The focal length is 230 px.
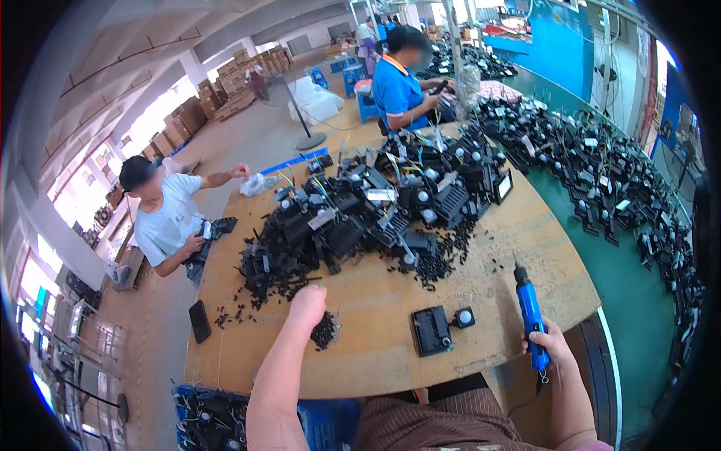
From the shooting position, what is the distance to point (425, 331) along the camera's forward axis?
17.63 inches

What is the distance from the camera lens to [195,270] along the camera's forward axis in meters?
1.012

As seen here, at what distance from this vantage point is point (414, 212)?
66.6 cm

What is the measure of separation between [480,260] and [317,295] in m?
0.407

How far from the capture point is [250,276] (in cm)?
62.3

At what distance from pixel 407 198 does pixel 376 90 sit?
748 millimetres

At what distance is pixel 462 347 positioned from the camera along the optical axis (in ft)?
1.356

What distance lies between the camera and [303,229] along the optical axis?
0.637 metres

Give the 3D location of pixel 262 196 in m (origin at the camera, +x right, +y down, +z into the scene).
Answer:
(-0.426, -0.147, 0.960)

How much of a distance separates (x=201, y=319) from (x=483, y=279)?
863 millimetres

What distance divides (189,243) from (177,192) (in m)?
0.286

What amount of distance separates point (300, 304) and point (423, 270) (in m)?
0.304

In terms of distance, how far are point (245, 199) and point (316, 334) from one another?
29.15 inches

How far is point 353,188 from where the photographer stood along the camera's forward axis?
0.666 m

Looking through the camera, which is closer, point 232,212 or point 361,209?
point 361,209

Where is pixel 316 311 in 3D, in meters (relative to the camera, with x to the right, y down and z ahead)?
(-0.087, 0.170, 0.454)

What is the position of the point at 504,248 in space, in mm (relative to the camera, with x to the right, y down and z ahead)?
(386, 49, 522)

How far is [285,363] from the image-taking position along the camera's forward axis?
1.120 feet

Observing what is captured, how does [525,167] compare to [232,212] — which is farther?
[232,212]

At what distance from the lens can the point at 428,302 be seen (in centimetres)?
50.6
